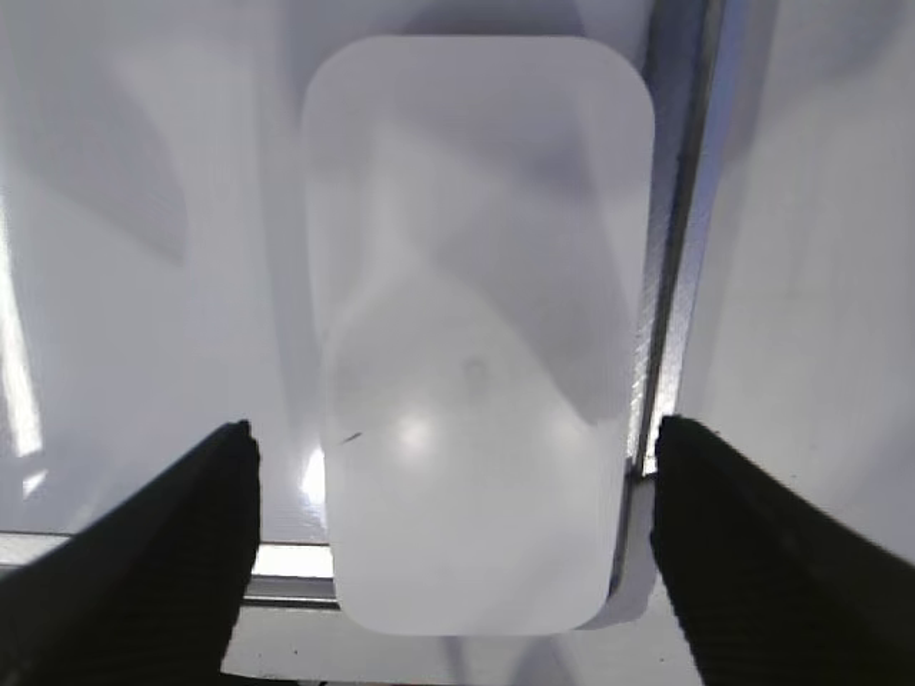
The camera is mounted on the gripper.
Looking at this frame, how far are the fingertips from the eraser? Write numbers in words.
twenty-five millimetres

